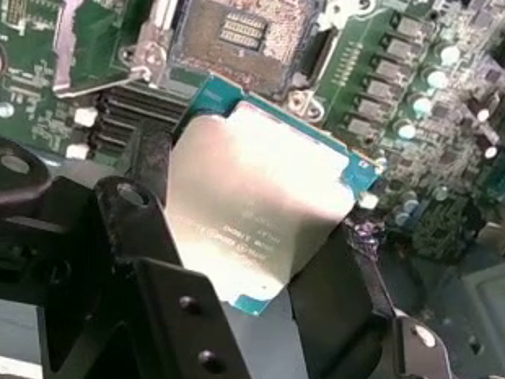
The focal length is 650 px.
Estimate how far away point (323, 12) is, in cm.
28.6
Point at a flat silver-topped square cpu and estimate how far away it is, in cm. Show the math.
Pixel: (251, 187)
Edges: (169, 154), (322, 245)
Apparent size = sqrt((322 - 169)**2 + (245 - 154)**2) = 178 px
Real size ~ 4.2 cm
Distance = focal length * real size / apparent size = 650 * 4.2 / 178 = 15.3 cm
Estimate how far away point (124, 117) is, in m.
0.318
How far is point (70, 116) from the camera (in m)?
0.322
